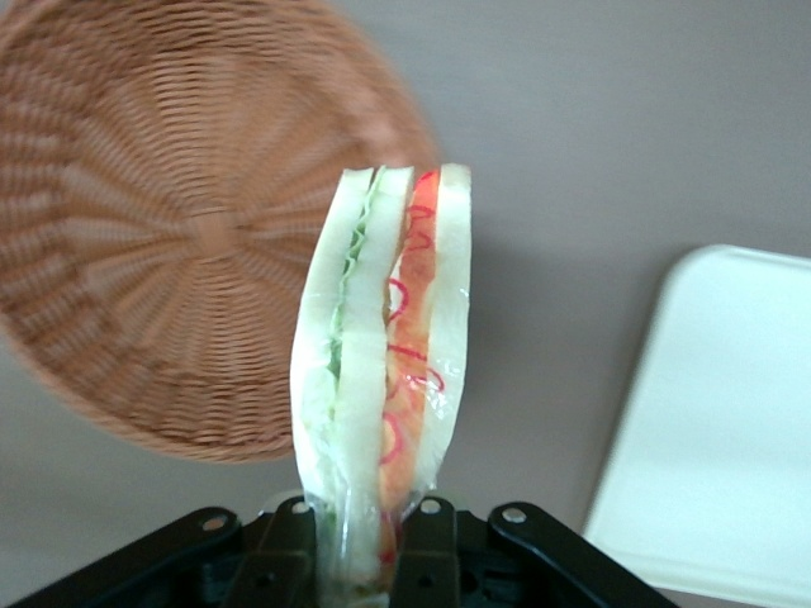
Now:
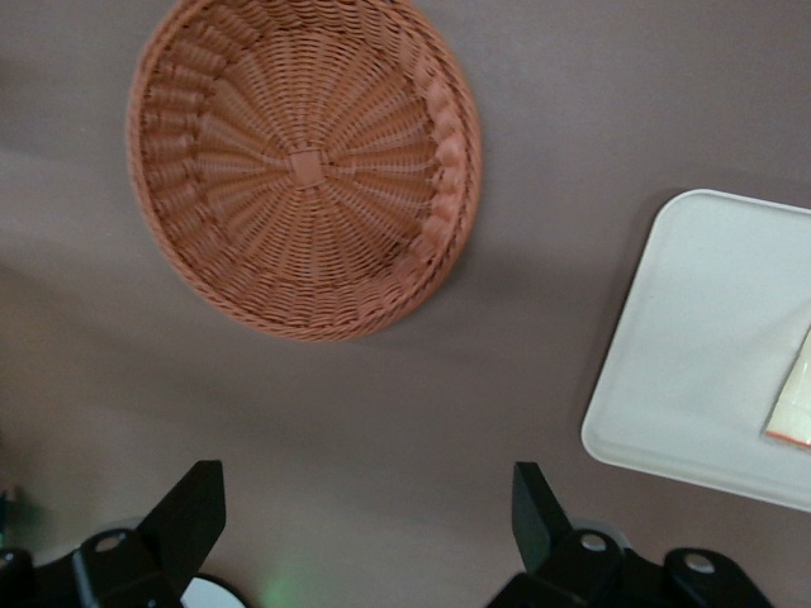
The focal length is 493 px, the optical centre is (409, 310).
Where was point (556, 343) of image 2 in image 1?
[548, 439]
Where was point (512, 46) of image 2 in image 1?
[476, 71]
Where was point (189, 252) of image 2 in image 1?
[55, 351]
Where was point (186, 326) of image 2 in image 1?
[68, 437]
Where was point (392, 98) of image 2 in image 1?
[322, 141]
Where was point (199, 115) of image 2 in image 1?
[62, 166]
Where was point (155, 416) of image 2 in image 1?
[31, 553]
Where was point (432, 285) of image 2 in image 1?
hidden
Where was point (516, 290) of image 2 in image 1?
[495, 377]
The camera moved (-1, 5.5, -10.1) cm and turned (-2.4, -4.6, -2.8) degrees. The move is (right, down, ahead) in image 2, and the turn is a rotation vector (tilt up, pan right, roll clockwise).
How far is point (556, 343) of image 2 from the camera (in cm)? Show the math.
In image 1: (548, 439)
Lens distortion: small
Corrected for the turn = (548, 439) rotated by (2.4, 4.6, 2.8) degrees = (584, 428)
Shift in y = 428 - 343 = 85 px
Pixels from centre = 428 - 310 = 118 px
Depth = (focal length · move down - pixels from centre · move ahead) / shift = (493 · 5.5 - 118 · (-10.1)) / 85 = (2711.5 - (-1191.8)) / 85 = 3903.3 / 85 = 45.9 cm
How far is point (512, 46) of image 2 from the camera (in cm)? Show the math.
In image 1: (476, 71)
Lens distortion: small
Corrected for the turn = (476, 71) rotated by (2.4, 4.6, 2.8) degrees = (531, 46)
Shift in x = 531 - 512 = 19 px
Pixels from centre = 531 - 409 = 122 px
Depth = (focal length · move right - pixels from centre · move ahead) / shift = (493 · (-1) - 122 · (-10.1)) / 19 = (-493 - (-1232.2)) / 19 = 739.2 / 19 = 38.9 cm
